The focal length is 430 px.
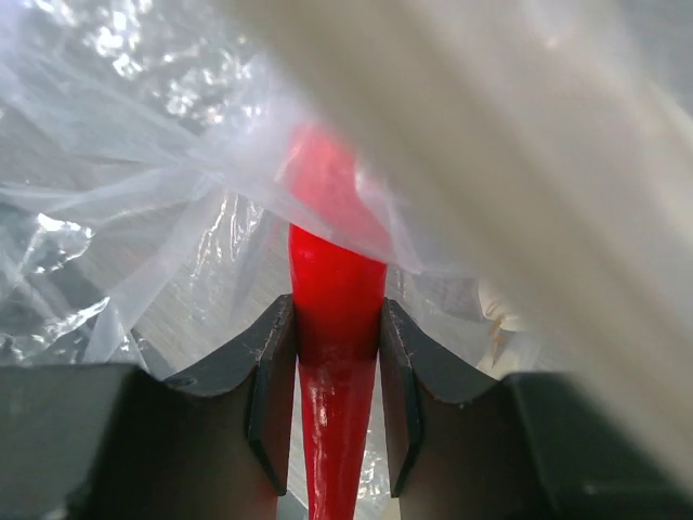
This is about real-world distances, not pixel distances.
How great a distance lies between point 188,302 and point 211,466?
23.6 cm

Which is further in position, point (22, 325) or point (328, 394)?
point (22, 325)

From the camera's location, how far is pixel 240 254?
26.5 cm

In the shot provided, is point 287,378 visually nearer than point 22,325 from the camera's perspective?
Yes

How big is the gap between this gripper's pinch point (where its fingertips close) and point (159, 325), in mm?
187

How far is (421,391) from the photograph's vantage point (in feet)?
0.241

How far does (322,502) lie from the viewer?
0.149 metres

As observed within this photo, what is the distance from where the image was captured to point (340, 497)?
0.148 meters

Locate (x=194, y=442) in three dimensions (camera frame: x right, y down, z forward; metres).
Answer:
(-0.019, 0.023, 0.053)

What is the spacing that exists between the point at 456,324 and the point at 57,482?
20.0cm

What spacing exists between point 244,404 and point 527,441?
44 millimetres

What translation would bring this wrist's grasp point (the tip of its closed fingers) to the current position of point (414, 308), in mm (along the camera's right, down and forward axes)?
(37, 7, 72)

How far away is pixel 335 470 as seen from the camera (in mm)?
144

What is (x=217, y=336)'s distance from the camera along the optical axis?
0.888 feet

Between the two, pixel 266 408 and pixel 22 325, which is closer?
pixel 266 408

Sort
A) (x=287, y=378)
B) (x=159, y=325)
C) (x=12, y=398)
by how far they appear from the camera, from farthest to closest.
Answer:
(x=159, y=325) > (x=287, y=378) > (x=12, y=398)

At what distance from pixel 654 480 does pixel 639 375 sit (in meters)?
0.203

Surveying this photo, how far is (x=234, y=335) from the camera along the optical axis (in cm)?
26.7

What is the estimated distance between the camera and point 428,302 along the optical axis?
0.718 feet

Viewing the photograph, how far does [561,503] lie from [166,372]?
11.40 inches

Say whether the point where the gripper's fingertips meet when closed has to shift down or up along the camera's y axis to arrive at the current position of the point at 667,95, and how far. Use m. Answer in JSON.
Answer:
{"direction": "up", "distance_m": 0.097}

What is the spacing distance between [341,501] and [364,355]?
5.6 cm

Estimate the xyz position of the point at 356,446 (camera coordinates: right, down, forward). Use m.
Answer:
(0.003, 0.065, 0.146)

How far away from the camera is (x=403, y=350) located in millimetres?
97

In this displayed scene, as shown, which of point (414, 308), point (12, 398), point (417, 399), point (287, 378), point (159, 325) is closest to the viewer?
point (12, 398)

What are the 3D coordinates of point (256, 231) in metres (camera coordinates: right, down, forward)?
(-0.057, -0.017, 0.262)

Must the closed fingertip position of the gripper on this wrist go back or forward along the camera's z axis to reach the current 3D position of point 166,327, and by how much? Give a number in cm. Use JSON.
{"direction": "forward", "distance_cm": 13.5}
